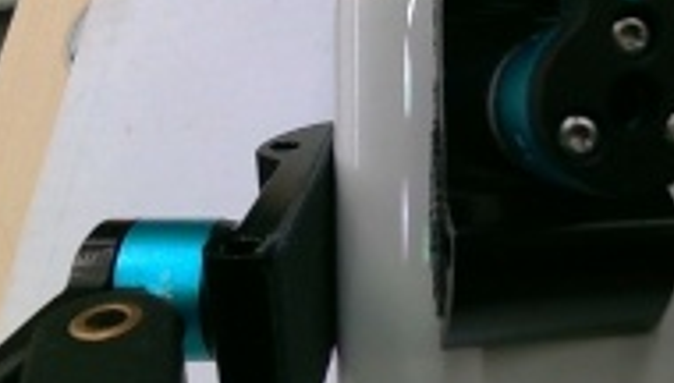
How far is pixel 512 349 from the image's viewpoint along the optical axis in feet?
0.294

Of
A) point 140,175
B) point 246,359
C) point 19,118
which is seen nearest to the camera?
point 246,359

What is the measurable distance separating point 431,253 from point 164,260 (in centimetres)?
2.9

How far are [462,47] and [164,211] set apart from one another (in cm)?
28.0

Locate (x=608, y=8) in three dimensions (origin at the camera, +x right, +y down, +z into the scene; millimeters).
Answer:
(25, -17, 67)

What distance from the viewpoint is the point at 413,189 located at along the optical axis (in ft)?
0.290

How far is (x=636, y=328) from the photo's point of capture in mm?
86

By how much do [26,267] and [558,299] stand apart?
13.44 inches

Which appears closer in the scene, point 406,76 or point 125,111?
point 406,76

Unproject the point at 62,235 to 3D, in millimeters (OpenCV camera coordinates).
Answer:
(-122, 20, 374)

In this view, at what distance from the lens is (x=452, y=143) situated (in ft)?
0.267

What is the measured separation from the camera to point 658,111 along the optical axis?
0.069 meters

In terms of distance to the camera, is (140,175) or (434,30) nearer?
(434,30)

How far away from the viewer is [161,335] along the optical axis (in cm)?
7.0

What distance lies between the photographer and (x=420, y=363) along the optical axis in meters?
0.091

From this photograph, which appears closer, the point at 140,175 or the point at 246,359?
the point at 246,359

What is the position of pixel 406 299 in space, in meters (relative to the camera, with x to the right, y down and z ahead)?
(0.008, 0.013, 0.090)

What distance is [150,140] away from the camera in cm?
36.4

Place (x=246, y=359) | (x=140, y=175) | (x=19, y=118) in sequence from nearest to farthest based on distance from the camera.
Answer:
(x=246, y=359) → (x=140, y=175) → (x=19, y=118)

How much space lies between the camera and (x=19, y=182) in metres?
0.421

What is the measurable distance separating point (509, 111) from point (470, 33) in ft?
0.034
